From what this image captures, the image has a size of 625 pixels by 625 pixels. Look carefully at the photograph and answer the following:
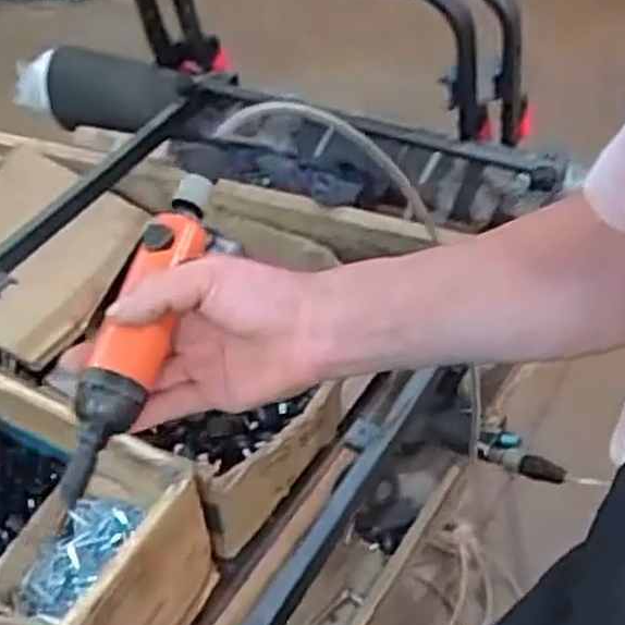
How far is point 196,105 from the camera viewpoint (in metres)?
1.122

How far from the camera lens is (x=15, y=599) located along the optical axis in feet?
2.689

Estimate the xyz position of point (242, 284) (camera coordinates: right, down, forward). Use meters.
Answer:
(-0.041, -0.016, 0.513)

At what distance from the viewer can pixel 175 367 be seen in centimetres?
54.6

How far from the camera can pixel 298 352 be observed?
0.518 meters

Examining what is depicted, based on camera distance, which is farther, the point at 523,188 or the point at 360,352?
the point at 523,188

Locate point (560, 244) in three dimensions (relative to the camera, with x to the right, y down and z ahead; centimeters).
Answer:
(15.1, -4.2, 53.7)

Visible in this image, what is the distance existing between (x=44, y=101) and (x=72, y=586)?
87.5cm

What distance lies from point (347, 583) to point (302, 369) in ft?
1.498

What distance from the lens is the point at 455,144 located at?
1047 millimetres

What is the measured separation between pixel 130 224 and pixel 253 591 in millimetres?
488

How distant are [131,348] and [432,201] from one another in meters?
0.572

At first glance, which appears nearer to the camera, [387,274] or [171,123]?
[387,274]

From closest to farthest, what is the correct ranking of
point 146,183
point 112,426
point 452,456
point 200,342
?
point 112,426, point 200,342, point 452,456, point 146,183

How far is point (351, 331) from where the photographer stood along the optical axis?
0.518 metres

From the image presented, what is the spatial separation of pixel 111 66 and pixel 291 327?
0.946 meters

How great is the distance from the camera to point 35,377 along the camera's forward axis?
3.275 ft

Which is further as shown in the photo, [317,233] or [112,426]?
[317,233]

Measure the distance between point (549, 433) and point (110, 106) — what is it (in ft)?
3.003

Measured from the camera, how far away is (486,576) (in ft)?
4.967

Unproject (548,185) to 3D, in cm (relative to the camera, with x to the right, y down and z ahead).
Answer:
(24.8, -13.3, 92.4)

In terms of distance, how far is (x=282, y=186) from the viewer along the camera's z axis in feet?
3.505

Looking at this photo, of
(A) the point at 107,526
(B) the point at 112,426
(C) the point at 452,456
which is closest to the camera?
(B) the point at 112,426
